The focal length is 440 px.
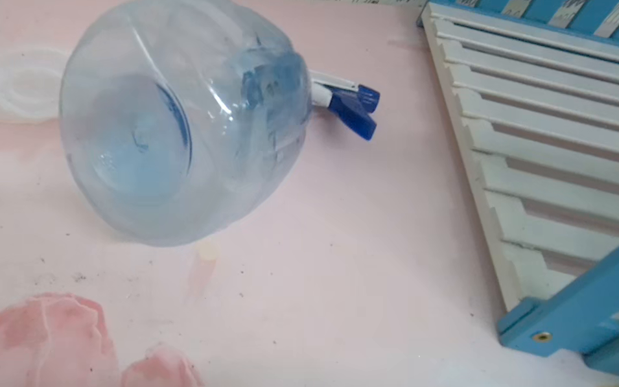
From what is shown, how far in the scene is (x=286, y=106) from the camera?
7.25 inches

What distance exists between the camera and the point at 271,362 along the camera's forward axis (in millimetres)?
174

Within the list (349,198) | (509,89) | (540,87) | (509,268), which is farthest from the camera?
(540,87)

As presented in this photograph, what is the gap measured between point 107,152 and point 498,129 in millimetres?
247

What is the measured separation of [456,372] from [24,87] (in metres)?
0.263

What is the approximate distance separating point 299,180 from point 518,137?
0.469 feet

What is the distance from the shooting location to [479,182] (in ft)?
0.890

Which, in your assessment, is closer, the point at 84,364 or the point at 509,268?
the point at 84,364

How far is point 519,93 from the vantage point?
1.143ft

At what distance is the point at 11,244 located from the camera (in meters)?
0.165

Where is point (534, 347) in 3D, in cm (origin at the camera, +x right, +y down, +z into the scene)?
(9.3, 6.4, 21.6)

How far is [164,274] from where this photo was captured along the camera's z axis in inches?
7.20

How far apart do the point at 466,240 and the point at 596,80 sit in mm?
219

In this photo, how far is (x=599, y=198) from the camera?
28.6cm

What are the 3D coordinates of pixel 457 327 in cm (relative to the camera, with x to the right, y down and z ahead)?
(6.3, 5.8, 21.8)

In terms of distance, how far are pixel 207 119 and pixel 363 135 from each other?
0.125 metres

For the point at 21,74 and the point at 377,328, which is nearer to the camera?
the point at 377,328

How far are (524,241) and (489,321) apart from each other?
0.040 meters

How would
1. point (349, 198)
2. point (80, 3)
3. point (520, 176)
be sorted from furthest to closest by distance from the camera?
1. point (80, 3)
2. point (520, 176)
3. point (349, 198)

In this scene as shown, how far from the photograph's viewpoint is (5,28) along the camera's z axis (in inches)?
10.25

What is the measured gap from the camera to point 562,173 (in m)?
0.298

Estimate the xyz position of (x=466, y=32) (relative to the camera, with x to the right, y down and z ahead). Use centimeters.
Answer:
(11.2, -11.4, 39.6)

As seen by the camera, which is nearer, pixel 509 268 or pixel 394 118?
pixel 509 268
